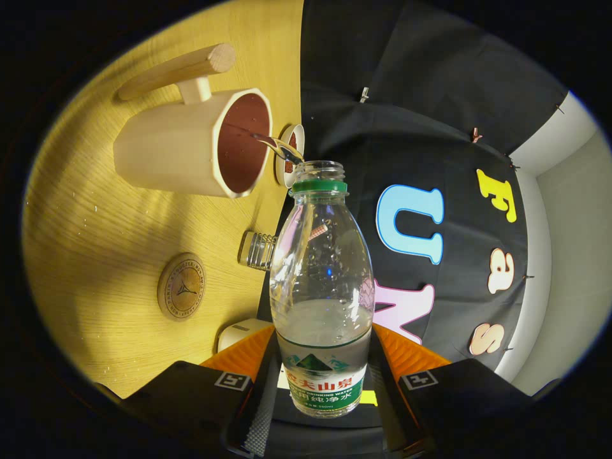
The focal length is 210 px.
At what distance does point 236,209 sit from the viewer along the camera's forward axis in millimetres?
377

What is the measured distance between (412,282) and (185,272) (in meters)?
0.661

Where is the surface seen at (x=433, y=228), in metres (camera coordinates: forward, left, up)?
(0.675, -0.470, 0.009)

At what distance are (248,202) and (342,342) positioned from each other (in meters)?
0.386

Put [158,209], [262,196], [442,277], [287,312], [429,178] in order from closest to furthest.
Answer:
[287,312], [158,209], [262,196], [442,277], [429,178]

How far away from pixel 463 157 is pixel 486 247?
53.5cm

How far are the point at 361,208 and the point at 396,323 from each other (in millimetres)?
473

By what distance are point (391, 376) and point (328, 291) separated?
59 mm

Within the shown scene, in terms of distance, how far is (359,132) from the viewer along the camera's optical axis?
81.7 centimetres

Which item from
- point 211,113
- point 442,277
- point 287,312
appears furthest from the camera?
point 442,277

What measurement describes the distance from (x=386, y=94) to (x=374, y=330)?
105.4 cm

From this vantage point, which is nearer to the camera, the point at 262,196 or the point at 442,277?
the point at 262,196

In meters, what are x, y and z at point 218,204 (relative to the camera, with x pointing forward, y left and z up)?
(0.316, 0.141, 0.046)

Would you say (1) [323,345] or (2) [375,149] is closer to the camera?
(1) [323,345]

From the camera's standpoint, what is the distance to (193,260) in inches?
9.62

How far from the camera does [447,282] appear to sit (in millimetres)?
621

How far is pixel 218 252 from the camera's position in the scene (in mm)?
321

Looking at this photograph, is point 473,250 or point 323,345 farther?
point 473,250

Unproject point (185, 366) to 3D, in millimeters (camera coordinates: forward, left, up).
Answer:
(66, 61, -73)

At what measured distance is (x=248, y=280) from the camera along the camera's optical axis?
0.453 metres

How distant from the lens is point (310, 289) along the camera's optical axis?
9.7 centimetres

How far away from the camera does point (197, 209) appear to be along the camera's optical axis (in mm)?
261

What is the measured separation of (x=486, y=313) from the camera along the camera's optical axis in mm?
581
